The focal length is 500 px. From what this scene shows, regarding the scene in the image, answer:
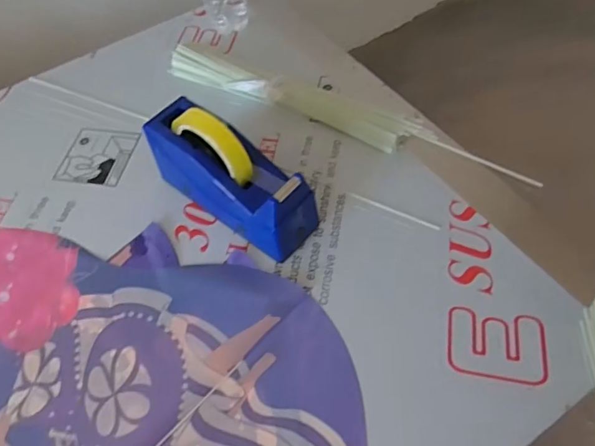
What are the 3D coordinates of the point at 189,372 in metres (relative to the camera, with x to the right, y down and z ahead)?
(-0.105, 0.146, 0.485)

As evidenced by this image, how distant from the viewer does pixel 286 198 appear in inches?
19.25

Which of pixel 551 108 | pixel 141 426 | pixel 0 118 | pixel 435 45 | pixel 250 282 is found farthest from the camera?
pixel 435 45

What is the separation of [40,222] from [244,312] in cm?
29.4

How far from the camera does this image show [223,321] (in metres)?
0.52

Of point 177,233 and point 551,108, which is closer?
point 177,233

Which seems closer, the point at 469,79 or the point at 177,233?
the point at 177,233

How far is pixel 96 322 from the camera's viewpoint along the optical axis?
532 mm

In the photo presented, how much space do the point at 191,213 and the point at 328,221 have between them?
167 mm

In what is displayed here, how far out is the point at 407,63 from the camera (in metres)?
1.39

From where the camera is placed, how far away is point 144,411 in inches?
18.55

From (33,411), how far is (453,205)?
1.625 ft

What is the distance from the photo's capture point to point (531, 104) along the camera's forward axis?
113.2cm

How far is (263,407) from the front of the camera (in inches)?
18.35

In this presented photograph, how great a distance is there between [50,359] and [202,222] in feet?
0.71

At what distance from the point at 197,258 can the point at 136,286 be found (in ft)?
0.24

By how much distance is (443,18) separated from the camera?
1556mm

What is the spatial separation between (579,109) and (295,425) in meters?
0.96

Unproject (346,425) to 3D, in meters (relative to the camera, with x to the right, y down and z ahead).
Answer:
(0.044, 0.184, 0.451)

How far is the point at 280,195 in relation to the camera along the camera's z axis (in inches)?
19.09

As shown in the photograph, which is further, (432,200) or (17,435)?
(432,200)

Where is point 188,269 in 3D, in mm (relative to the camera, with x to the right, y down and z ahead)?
(-123, 52, 559)

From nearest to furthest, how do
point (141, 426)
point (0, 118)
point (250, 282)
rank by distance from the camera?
point (141, 426) < point (250, 282) < point (0, 118)
